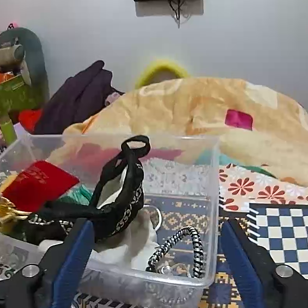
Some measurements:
**Where along the depth axis is the red drawstring pouch at (40, 179), counting from the camera? (in inches)**
approx. 8 in

**Depth to the beige blanket at (201, 109), please. (in inches)**
approx. 28 in

**how far away is the bed cover at (291, 234) from the camera in this shot
(in inches)**
approx. 8 in

**Straight-line distance, the red drawstring pouch at (40, 179) to point (4, 212)? (in inches)**
approx. 2 in

**Depth to point (276, 89), please. (in inches)**
approx. 55 in

